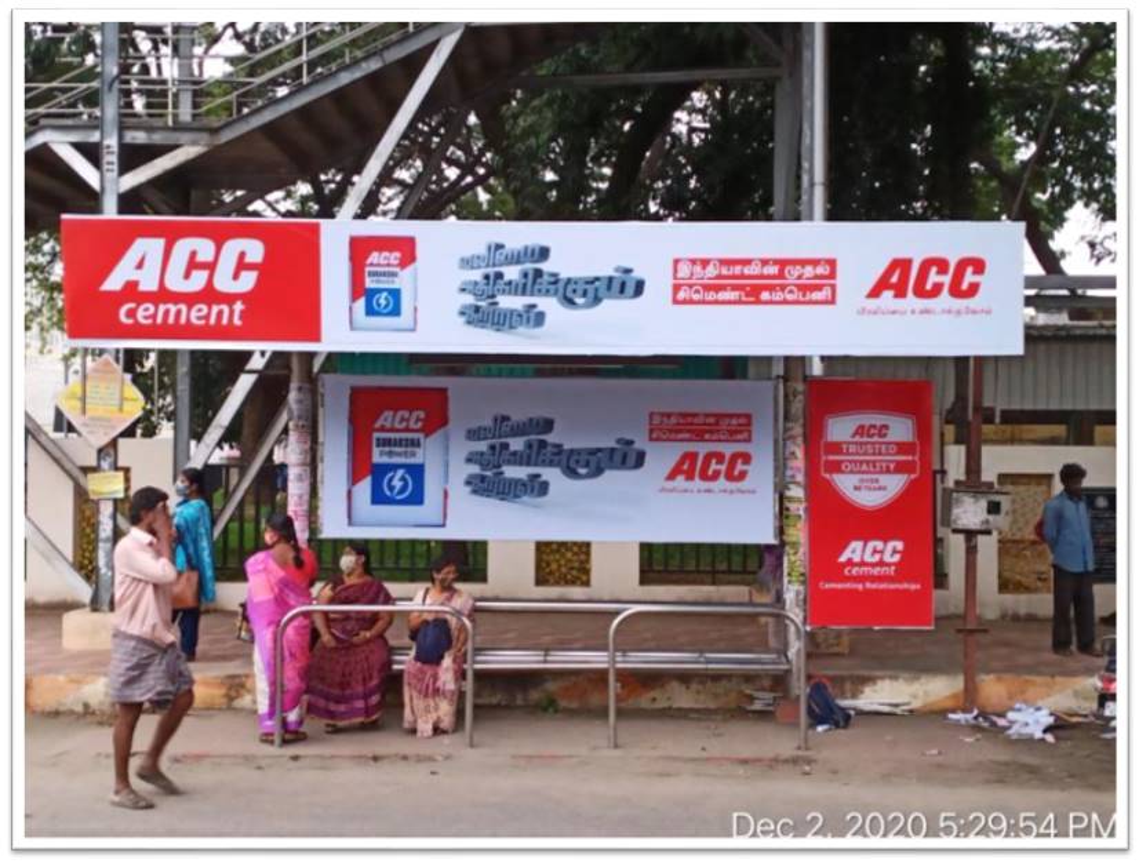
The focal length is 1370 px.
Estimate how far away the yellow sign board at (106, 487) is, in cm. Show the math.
Opposite edges: (86, 484), (126, 484)
True size: about 30.7 cm
Size in the image = 126 - 86 = 40 px
Distance from the camera = focal length * true size / size in the image = 1370 * 30.7 / 40 = 1051.5 cm
